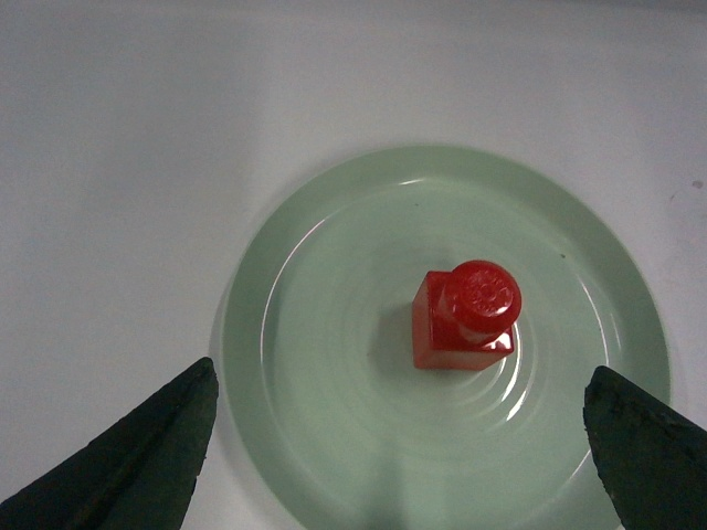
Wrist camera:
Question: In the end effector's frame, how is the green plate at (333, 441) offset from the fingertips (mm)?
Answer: Left: 21 millimeters, down: 77 millimeters and forward: 42 millimeters.

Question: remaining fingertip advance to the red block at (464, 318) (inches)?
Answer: Around 1.7 inches.

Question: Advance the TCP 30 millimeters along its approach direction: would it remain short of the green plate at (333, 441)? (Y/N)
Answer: Y.

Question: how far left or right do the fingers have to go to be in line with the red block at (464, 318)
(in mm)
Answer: Right: 24 millimeters.

